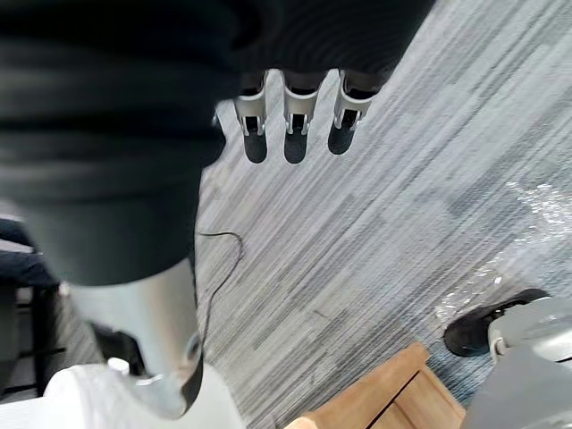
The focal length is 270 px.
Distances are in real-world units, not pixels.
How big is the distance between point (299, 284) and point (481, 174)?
47.7 centimetres

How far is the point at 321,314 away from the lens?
681mm

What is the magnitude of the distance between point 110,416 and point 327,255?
0.645 meters

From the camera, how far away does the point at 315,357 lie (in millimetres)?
669

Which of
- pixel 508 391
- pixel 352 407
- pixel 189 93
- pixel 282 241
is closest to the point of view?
pixel 189 93

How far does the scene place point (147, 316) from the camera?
5.6 cm

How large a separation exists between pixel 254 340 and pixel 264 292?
0.456 ft

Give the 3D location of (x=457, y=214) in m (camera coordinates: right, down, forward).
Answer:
(0.367, -0.021, 0.561)

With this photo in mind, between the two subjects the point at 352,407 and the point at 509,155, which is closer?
the point at 352,407

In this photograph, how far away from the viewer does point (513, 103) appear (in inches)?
20.97

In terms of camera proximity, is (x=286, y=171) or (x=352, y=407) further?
(x=286, y=171)

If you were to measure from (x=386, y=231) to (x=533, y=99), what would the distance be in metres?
0.370

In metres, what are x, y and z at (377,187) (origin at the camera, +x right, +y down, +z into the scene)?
(0.237, -0.090, 0.656)

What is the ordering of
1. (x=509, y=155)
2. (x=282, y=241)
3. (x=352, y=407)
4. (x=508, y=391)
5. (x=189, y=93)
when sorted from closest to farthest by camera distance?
1. (x=189, y=93)
2. (x=508, y=391)
3. (x=352, y=407)
4. (x=509, y=155)
5. (x=282, y=241)

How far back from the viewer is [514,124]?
1.730 feet

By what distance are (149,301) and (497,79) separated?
2.481ft

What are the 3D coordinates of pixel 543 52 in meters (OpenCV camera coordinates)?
(0.515, -0.336, 0.513)

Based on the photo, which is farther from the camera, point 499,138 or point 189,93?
point 499,138

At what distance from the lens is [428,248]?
1.899ft

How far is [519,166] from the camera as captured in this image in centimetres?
51.6

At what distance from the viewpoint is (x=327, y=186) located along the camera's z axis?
2.413 ft

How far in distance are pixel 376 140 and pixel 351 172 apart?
9.7 cm

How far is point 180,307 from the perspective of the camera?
2.42 inches
